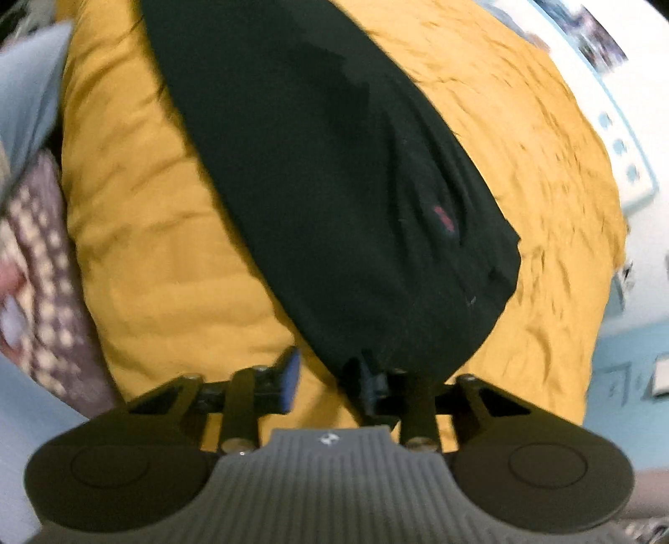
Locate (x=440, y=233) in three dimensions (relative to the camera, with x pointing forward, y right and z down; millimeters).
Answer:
(259, 95, -39)

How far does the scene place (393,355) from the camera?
0.21 metres

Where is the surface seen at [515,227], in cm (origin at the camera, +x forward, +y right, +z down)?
(38.0, 25.7, -7.2)

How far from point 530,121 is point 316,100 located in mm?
858

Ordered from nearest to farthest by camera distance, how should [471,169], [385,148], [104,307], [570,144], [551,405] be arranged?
[104,307] < [385,148] < [551,405] < [471,169] < [570,144]

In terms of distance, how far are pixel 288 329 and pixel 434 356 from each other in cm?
11.8

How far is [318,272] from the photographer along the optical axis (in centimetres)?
19.7

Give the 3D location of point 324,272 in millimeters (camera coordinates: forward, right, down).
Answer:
(200, -4, -4)

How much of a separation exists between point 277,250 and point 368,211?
82 mm

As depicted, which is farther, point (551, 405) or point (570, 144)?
point (570, 144)

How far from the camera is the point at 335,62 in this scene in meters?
0.25

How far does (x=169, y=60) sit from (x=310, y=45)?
0.456 ft

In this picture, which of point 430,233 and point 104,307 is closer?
point 104,307

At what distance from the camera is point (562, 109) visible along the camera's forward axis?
951 millimetres

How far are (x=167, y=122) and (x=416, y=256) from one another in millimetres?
214

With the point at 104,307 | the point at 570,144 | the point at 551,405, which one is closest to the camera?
the point at 104,307

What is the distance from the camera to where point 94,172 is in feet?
0.52

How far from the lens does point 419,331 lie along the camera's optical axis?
0.23 m

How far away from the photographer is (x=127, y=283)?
154mm

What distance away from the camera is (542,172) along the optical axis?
22.07 inches

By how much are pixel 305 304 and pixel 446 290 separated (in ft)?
0.43

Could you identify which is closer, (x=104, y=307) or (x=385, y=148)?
(x=104, y=307)

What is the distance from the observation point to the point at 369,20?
1.355ft
